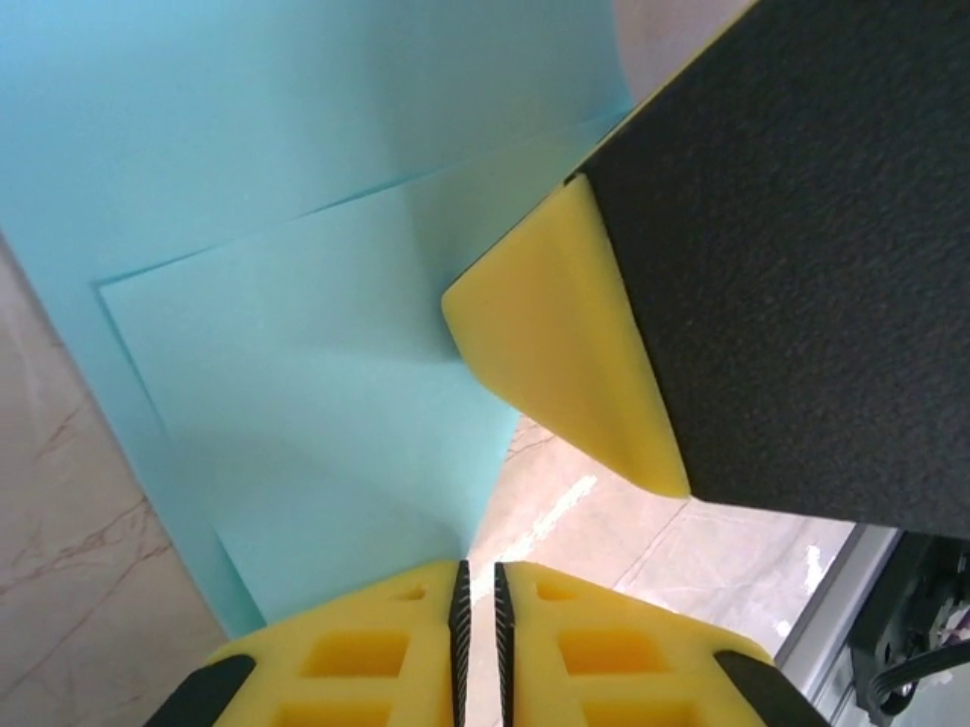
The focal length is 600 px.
Question: Give the lateral move that would center the gripper on the paper at (x=335, y=432). [cm] Positive means left.
Answer: 2.0

Question: End effector frame, image vertical: up or down toward the paper at (x=335, y=432)?
Answer: up

